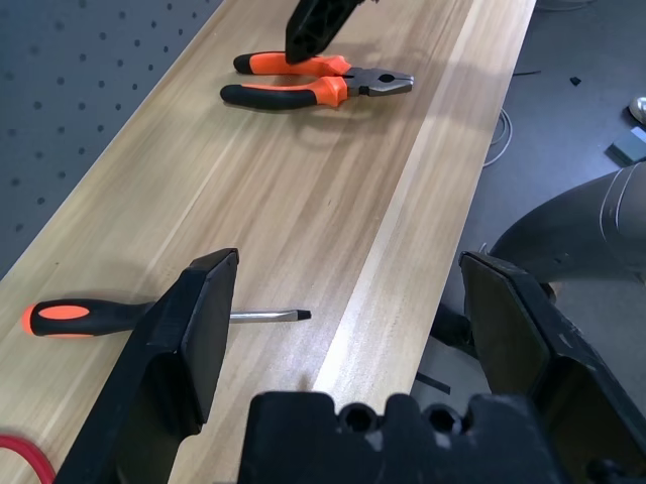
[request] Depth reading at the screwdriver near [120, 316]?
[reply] Around 9.7 inches
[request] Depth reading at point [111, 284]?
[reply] Around 10.7 inches
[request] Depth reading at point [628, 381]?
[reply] Around 29.7 inches
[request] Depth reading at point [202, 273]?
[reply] Around 4.1 inches
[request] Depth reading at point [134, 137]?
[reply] Around 12.9 inches
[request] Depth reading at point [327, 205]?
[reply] Around 11.2 inches
